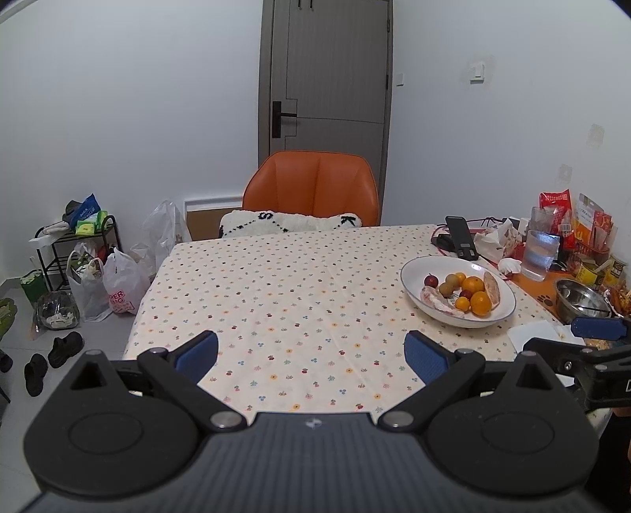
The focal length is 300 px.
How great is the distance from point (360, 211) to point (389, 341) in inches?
24.85

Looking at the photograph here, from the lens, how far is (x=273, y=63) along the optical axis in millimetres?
1469

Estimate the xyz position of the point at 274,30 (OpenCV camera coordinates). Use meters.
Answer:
(-0.235, -1.420, 1.361)

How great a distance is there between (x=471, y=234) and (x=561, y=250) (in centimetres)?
32.9

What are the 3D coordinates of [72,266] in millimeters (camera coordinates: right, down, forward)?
(-1451, 13, 1337)

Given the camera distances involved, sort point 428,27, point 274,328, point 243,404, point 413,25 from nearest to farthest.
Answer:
point 243,404
point 274,328
point 428,27
point 413,25

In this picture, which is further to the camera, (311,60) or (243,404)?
(311,60)

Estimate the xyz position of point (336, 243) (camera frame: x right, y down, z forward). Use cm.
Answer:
(5.3, -4.6, 65.9)

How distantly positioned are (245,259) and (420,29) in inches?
67.58

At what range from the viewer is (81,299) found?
131.3cm

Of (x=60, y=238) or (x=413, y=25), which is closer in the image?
(x=413, y=25)

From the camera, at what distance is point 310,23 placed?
1.384 meters

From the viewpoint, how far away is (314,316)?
42.2cm

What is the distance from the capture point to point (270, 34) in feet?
4.485

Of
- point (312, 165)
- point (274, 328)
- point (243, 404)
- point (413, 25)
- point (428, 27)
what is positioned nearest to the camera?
point (243, 404)

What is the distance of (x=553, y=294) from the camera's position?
47.9cm

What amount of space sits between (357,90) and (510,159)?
113.9cm

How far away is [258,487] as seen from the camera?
0.130 feet

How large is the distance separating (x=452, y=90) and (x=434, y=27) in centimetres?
44.4

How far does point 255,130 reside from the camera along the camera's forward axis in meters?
1.656

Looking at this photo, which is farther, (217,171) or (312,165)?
(217,171)

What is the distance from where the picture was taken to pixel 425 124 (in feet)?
4.761

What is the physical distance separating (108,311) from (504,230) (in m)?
1.904
